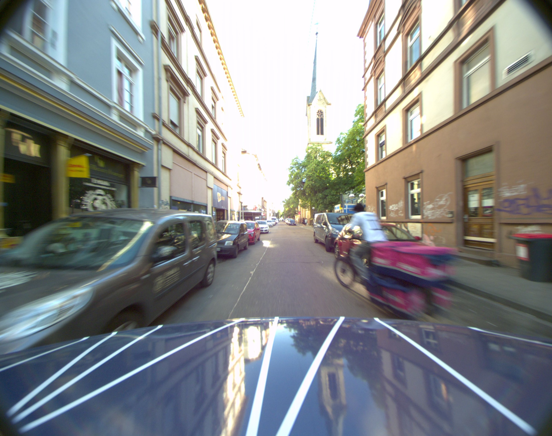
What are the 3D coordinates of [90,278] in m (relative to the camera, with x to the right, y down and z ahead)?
(-2.14, 0.67, 2.22)

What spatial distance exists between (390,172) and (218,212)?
14.4m

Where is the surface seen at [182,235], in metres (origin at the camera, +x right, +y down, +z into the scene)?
(-1.71, 0.28, 3.49)

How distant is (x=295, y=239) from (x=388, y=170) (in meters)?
8.06

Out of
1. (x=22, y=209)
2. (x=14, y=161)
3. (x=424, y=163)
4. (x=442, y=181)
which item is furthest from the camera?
(x=424, y=163)

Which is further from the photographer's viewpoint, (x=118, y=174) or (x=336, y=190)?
(x=336, y=190)

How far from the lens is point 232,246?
7.90 meters

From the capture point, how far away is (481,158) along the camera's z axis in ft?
20.5

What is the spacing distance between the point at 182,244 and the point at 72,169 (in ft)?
13.2

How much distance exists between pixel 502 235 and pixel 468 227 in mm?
1243

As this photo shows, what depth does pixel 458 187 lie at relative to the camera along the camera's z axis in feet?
22.8

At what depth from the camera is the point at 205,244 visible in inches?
172

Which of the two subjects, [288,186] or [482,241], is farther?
[288,186]

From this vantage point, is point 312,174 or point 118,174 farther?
point 312,174

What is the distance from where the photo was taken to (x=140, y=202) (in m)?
7.37

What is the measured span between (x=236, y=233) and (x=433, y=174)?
9.02m

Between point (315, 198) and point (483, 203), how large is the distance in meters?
19.7

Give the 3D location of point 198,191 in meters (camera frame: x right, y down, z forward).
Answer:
(-5.07, -1.86, 12.45)

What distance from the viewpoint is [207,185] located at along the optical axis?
13869mm

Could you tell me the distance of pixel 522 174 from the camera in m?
5.09

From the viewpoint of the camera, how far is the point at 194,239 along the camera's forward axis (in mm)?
3917

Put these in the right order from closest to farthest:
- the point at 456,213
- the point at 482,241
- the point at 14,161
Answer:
the point at 14,161 → the point at 482,241 → the point at 456,213

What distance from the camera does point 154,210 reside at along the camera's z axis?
8.08m
